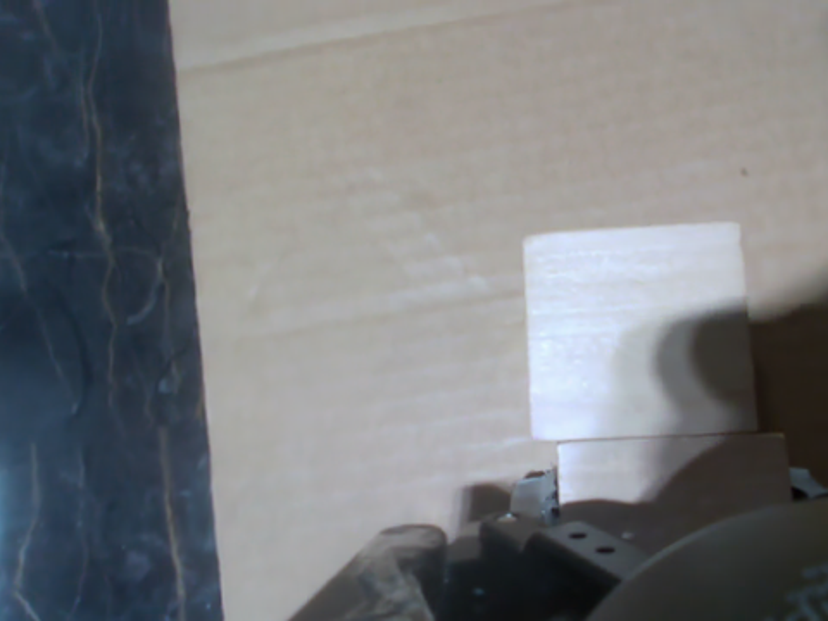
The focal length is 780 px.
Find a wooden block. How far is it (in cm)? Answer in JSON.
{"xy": [635, 290], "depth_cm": 17.4}
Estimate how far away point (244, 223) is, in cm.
24.1
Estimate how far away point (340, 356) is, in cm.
23.2
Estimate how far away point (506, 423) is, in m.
0.224
